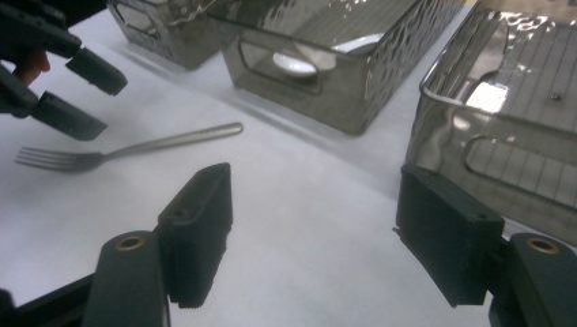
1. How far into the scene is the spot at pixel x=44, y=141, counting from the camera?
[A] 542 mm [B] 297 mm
B
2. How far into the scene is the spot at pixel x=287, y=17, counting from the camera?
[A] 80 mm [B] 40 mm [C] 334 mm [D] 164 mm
C
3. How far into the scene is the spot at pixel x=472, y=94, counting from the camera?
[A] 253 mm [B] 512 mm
A
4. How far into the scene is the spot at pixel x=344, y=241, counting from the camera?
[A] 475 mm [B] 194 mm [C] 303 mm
B
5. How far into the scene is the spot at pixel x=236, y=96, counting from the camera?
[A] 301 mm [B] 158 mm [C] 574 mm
A
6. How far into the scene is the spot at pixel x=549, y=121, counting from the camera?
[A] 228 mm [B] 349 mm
A
